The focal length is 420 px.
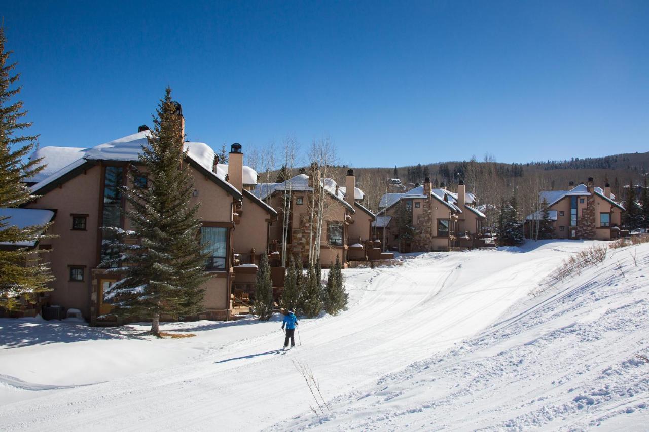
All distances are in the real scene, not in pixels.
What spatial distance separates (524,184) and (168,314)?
3028 inches

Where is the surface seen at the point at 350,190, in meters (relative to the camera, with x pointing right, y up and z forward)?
(2.32, 2.25, 37.19)

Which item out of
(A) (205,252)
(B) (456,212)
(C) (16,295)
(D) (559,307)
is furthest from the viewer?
(B) (456,212)

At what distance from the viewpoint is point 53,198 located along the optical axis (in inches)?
759

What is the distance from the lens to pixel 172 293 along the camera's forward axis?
16.3m

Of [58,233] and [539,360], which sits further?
[58,233]

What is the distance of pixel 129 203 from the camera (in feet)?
63.9

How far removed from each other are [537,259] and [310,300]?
25825 mm

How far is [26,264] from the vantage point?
1731 cm

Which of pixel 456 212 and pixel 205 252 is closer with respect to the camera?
pixel 205 252

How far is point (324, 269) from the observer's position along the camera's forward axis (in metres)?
32.9

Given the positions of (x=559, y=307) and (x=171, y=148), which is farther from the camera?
(x=171, y=148)

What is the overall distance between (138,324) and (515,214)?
48266mm

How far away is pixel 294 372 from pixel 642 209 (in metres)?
68.5

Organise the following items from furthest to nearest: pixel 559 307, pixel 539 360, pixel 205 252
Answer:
pixel 205 252
pixel 559 307
pixel 539 360

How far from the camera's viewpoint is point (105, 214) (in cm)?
1942

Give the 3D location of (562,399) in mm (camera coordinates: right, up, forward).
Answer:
(2950, -2274, 5184)

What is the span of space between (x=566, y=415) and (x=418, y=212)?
43.5m

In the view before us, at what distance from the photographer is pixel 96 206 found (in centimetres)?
1947

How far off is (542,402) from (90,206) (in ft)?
65.2

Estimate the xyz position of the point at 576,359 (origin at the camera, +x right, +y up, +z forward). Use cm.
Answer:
(385, -219, 639)

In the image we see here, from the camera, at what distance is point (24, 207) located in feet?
62.9

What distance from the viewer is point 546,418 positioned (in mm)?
4797
